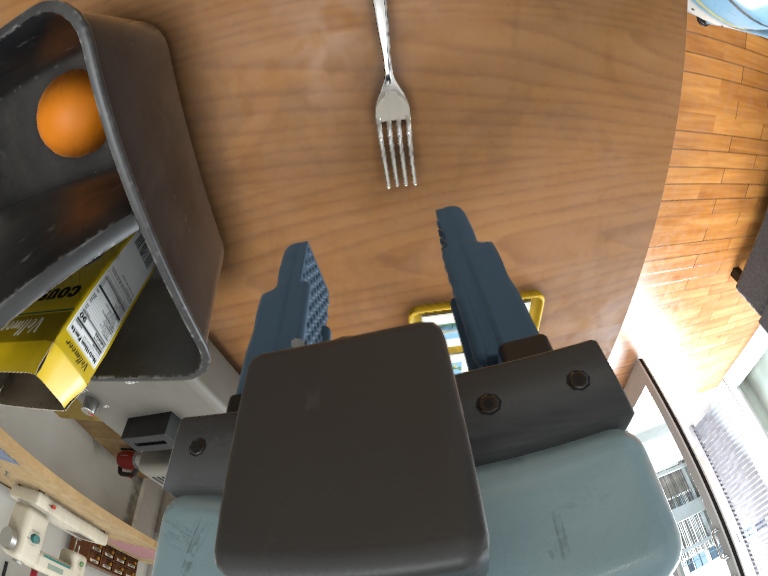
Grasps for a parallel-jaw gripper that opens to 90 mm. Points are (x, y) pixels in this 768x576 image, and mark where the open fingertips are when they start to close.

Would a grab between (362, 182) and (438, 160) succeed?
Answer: Yes

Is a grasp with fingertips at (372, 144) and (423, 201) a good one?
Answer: No

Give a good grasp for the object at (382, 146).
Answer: [[368, 164], [427, 155]]

